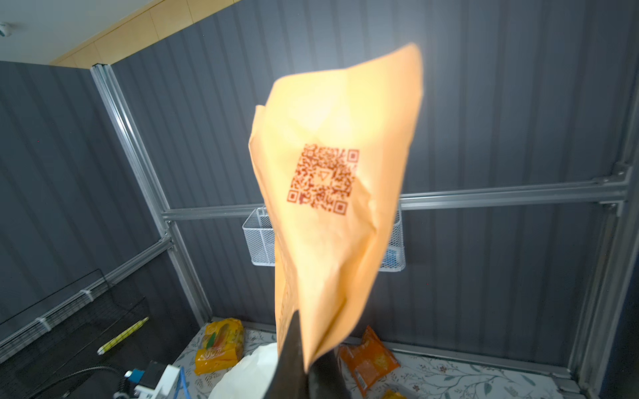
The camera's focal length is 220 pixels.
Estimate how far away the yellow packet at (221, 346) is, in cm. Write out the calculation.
Physical size ≈ 14.2 cm
Edges: (200, 346), (243, 347)
Size in pixels = sqrt((243 - 200)^2 + (347 - 346)^2) = 43 px
Depth = focal length * physical size / size in pixels = 220 * 14.2 / 43 = 72.7 cm
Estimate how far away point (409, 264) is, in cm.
60.9
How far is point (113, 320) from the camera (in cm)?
64.6
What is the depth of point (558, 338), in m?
0.551
